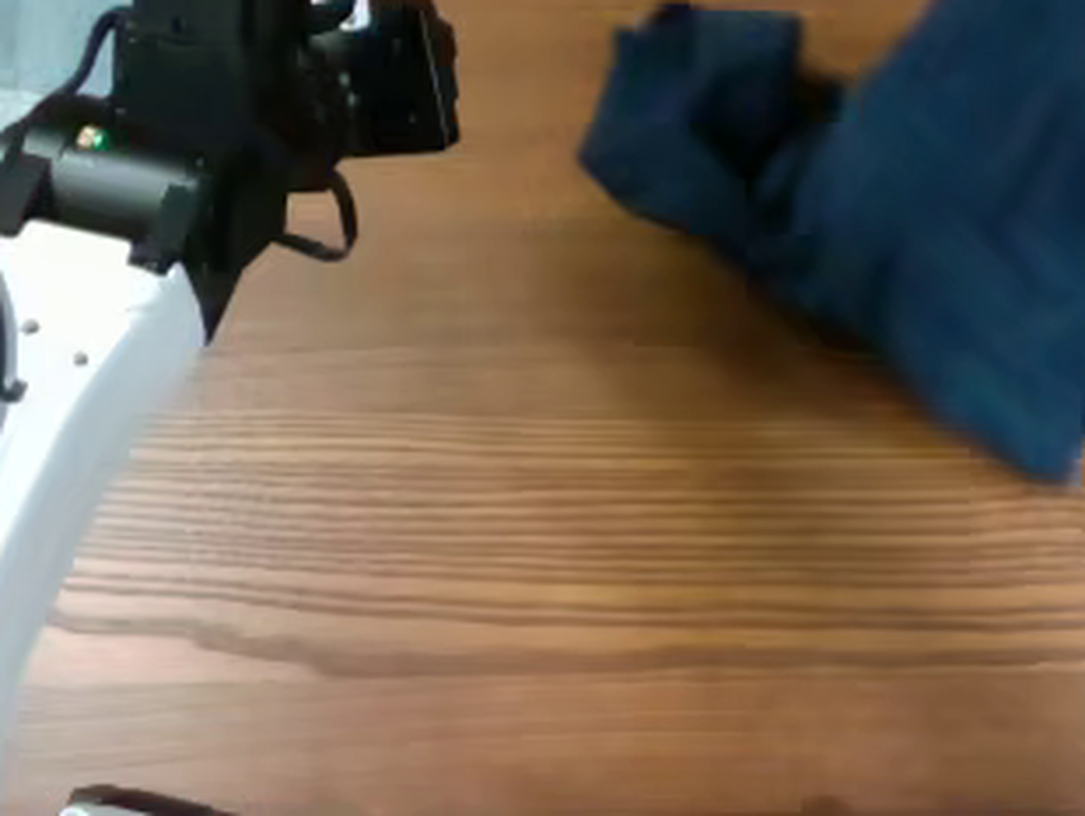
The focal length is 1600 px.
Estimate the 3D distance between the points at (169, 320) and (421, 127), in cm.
19.5
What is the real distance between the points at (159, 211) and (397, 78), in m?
0.185
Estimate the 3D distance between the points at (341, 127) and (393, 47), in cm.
4.5
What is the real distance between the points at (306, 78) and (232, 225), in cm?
11.7
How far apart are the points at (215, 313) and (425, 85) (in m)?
0.163
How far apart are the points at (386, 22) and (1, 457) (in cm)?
27.1
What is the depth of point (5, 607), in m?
0.443
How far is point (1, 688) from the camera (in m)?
0.447
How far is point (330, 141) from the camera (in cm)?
63.6
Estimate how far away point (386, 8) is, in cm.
65.6
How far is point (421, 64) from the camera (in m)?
0.660
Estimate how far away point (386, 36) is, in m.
0.660
